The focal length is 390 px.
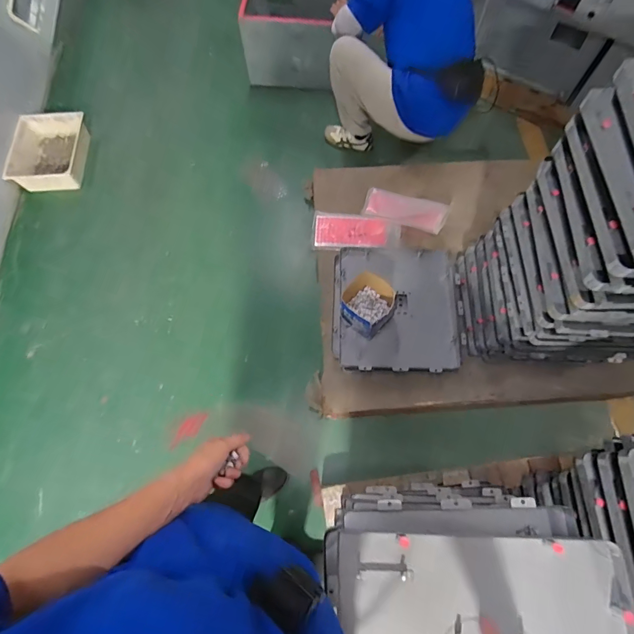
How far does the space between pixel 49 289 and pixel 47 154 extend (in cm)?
73.7

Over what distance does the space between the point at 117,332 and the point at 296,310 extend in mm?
676

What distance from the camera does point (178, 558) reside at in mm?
337

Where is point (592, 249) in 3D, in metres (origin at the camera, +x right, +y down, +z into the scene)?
(0.551, -0.135, 0.775)

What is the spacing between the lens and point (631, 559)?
678 mm

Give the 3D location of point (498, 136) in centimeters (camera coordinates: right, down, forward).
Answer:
(87.8, -87.3, 187.2)

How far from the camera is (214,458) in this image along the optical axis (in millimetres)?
505

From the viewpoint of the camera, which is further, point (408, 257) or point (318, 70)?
point (318, 70)

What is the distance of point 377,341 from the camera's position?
1.237 metres

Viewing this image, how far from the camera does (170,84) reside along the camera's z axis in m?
2.071

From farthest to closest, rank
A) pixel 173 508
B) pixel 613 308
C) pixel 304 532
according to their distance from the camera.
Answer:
pixel 304 532 → pixel 613 308 → pixel 173 508

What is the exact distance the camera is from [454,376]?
124.6 centimetres

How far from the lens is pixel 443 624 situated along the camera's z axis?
57.5 centimetres

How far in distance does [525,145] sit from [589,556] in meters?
1.797

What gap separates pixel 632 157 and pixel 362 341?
779 millimetres

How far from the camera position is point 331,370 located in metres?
1.282

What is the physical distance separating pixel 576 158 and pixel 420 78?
0.785 m

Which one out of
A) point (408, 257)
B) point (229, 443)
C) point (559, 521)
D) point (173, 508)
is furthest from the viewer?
point (408, 257)

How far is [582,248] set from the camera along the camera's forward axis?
2.590 feet

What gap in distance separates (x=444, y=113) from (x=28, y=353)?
1780 millimetres

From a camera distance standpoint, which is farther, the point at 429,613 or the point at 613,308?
the point at 613,308

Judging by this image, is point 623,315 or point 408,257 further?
point 408,257

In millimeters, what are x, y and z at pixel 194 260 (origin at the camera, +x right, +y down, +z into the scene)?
(-489, -224, 1536)
